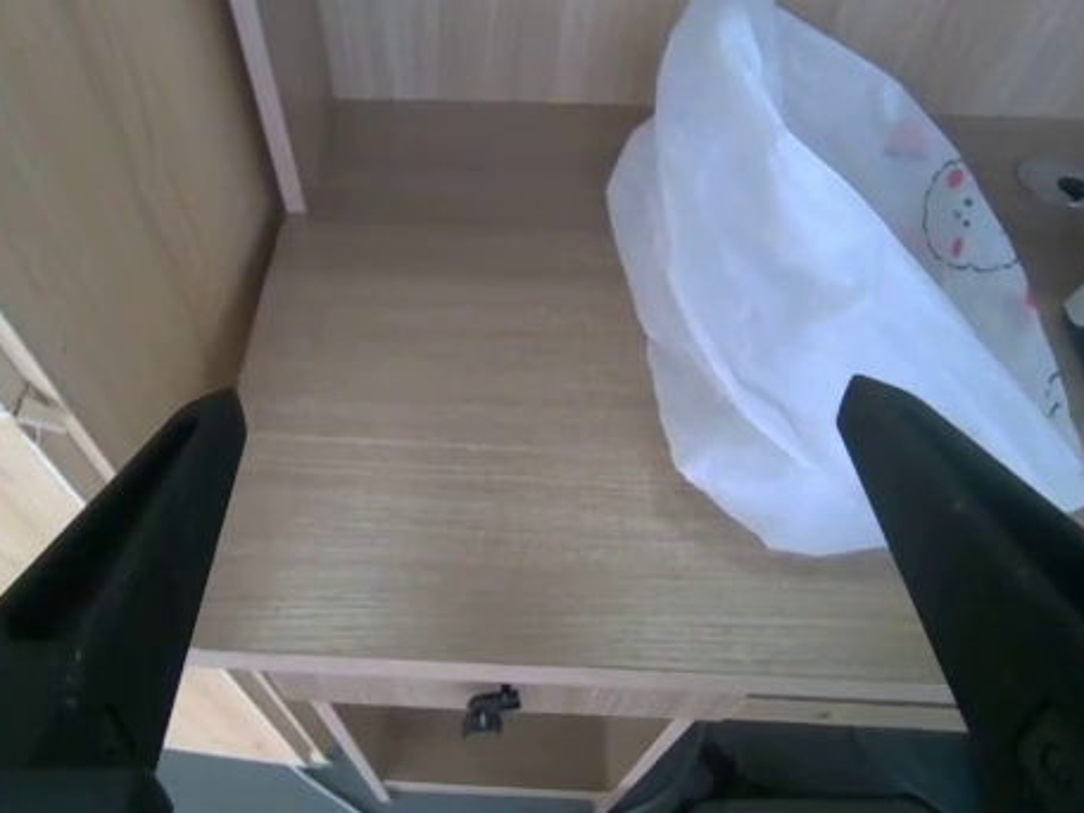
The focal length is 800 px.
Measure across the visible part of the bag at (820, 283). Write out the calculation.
Physical size ≈ 21.9 cm
Endpoints: (649, 361), (989, 208)
Apparent size = √((989 − 649)² + (361 − 208)²) = 373 px
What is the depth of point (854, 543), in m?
0.391
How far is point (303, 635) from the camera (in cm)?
39.1
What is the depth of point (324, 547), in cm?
41.7
